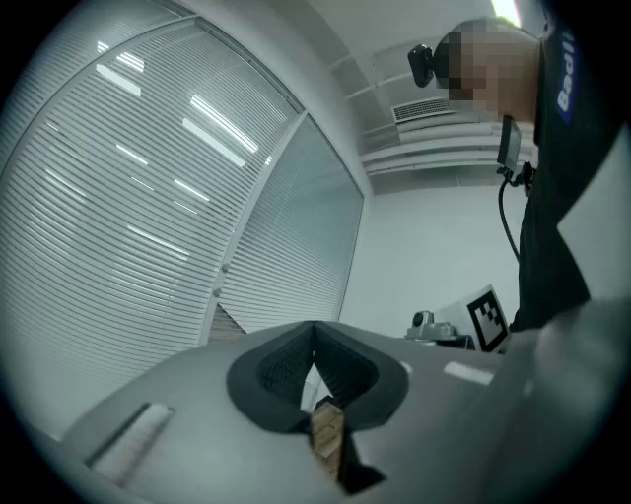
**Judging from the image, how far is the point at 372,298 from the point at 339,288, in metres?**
I'd say 0.265 metres.

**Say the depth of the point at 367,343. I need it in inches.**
Estimated at 2.7 inches.

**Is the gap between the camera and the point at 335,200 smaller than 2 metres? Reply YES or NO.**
YES

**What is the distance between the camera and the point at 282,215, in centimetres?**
That's 72.1 centimetres.

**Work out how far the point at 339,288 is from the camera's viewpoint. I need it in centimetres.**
Roughly 113.8 centimetres from the viewpoint.

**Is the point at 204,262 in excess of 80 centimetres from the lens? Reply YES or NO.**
NO

